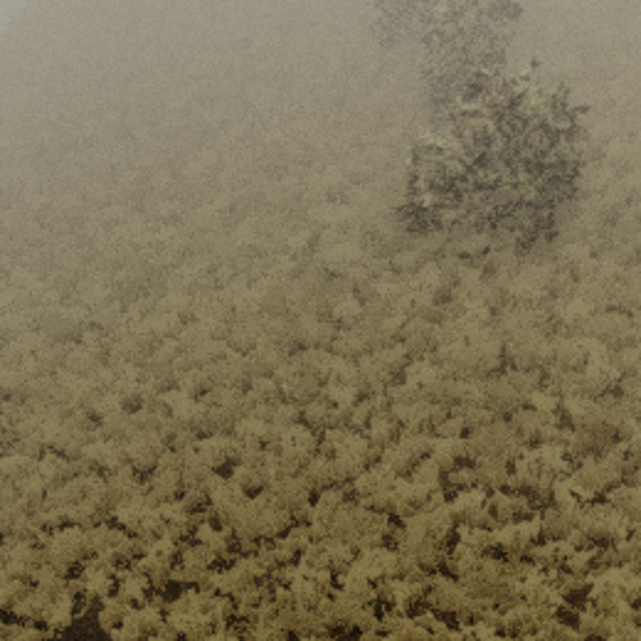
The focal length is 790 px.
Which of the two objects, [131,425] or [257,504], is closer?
[257,504]

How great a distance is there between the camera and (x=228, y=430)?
43.8ft

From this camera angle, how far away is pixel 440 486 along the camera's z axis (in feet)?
37.7

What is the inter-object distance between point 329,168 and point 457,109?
5.01m

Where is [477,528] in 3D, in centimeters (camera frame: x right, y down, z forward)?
(198, 270, 1024)

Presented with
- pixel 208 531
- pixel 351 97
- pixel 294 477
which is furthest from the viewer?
pixel 351 97

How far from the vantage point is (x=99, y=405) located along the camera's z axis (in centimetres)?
1392

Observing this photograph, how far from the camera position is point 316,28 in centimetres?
3063

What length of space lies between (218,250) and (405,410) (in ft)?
25.0

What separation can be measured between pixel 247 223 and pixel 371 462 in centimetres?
863

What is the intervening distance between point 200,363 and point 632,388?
283 inches

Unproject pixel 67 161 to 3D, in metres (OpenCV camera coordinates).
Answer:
(-8.09, -4.92, 25.59)

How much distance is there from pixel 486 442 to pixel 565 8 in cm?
1844

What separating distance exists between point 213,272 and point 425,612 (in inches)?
407

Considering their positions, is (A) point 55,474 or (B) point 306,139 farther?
(B) point 306,139

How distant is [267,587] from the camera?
33.9 feet

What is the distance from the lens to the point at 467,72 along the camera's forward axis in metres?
20.8

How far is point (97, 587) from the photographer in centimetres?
1040

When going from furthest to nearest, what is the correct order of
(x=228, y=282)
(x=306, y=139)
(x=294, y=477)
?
1. (x=306, y=139)
2. (x=228, y=282)
3. (x=294, y=477)

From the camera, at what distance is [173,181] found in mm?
22197

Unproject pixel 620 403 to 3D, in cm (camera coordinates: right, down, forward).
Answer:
(427, 132, 1238)

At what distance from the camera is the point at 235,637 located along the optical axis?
9154 millimetres
